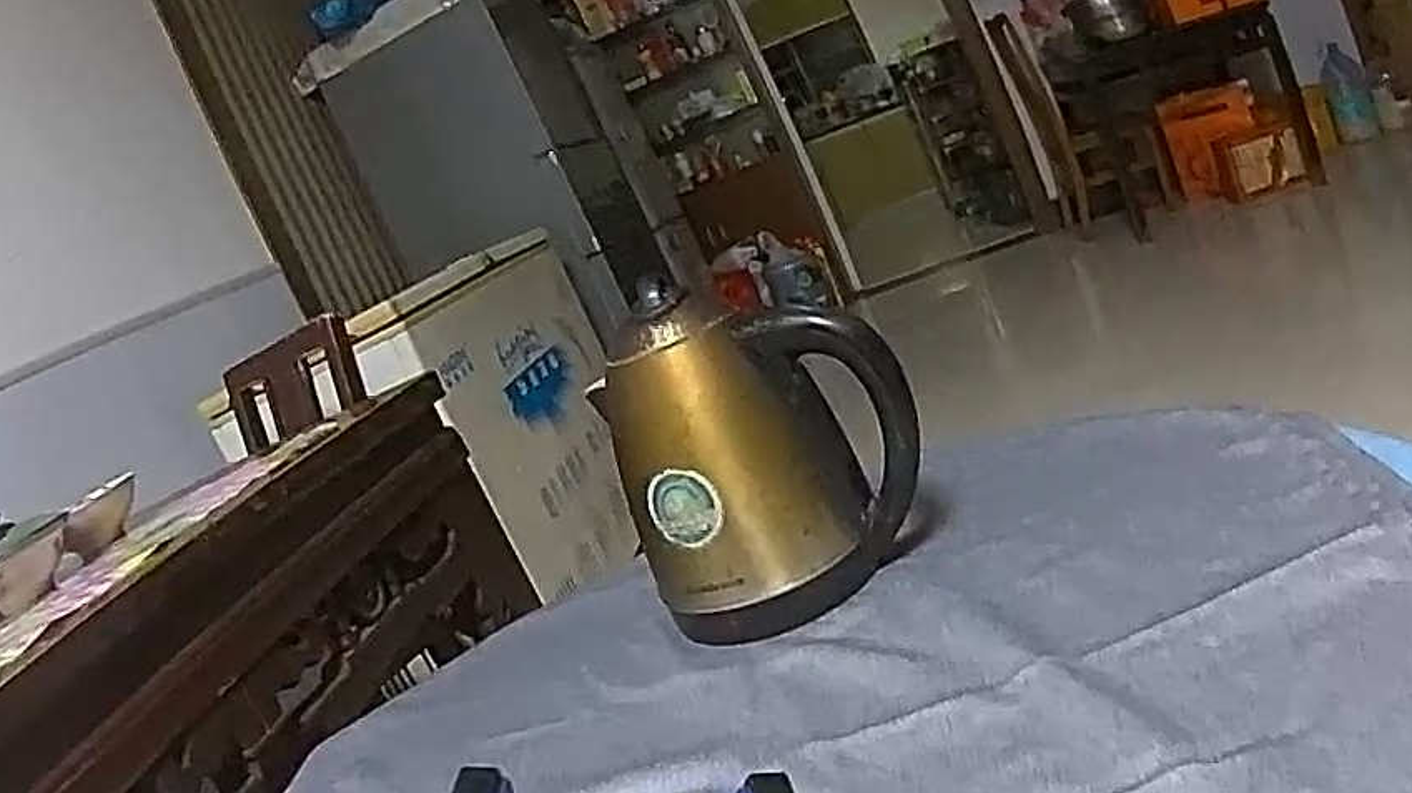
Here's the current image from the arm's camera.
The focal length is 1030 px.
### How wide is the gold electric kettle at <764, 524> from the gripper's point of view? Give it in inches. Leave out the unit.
7.6

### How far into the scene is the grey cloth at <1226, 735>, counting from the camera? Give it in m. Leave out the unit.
0.362

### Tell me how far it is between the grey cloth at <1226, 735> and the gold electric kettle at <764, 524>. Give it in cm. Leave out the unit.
31.8

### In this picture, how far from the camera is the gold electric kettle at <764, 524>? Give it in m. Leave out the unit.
0.622

